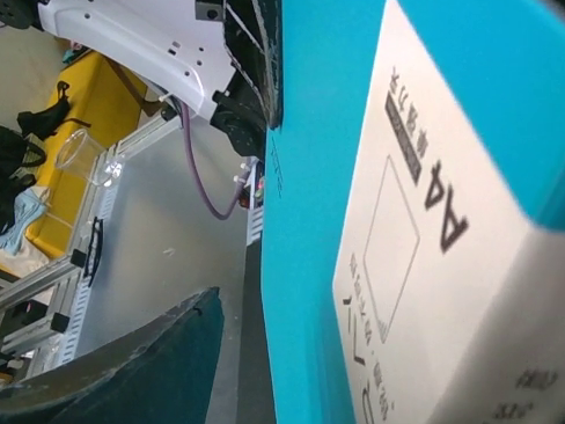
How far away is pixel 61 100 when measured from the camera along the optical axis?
9.034 ft

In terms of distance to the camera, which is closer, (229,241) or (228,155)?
(229,241)

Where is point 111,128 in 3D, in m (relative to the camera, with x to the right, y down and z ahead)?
(-0.890, -0.439, 2.758)

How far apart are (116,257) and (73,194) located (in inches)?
70.14

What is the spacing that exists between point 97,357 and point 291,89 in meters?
0.162

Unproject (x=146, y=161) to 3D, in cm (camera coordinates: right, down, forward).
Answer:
(-24.5, -9.1, 94.8)

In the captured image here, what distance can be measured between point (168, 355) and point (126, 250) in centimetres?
75.8

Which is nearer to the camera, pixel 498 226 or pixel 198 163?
pixel 498 226

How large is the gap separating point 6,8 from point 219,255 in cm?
34.6

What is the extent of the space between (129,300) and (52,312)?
20.4cm

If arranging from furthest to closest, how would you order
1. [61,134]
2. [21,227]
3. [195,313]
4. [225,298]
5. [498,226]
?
1. [61,134]
2. [21,227]
3. [225,298]
4. [195,313]
5. [498,226]

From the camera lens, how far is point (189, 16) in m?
0.553

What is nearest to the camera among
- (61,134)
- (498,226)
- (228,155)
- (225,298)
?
(498,226)

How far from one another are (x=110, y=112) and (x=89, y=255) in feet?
6.839

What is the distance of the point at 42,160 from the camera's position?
2.590 metres

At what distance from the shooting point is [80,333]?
786 mm

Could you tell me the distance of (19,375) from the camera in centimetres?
83.7

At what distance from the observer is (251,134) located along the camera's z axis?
0.574 metres

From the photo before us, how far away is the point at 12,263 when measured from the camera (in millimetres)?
2334

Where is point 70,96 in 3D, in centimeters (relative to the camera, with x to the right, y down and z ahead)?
(-112.1, -61.0, 281.6)

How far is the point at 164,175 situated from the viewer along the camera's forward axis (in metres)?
0.878

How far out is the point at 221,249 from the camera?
67.4 centimetres

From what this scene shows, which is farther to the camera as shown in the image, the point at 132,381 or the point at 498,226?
the point at 132,381
